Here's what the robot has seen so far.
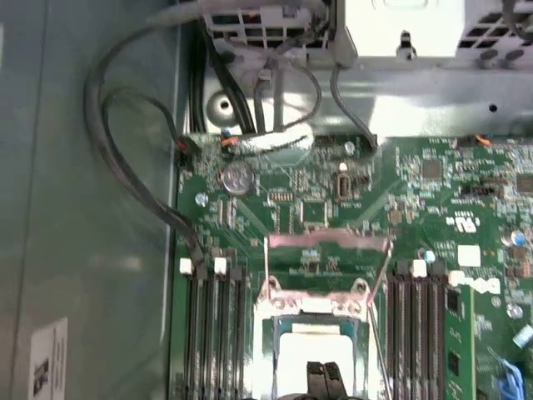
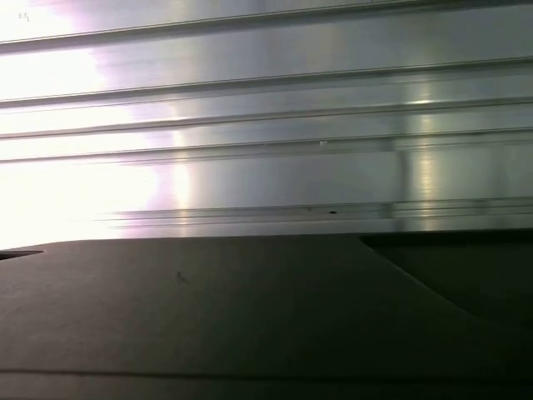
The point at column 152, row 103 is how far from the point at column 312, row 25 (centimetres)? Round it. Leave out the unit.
9

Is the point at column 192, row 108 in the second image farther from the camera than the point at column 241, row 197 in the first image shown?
no

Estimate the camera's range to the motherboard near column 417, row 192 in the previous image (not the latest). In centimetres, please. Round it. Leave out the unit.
20

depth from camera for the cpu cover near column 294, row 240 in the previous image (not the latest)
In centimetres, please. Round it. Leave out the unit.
20

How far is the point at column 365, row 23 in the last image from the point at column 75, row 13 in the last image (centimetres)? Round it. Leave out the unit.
14

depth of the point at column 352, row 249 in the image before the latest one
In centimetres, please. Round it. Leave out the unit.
20

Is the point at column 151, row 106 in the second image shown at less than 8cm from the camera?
no

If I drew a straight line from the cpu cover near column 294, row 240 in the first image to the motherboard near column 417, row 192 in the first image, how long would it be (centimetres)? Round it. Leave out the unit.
8

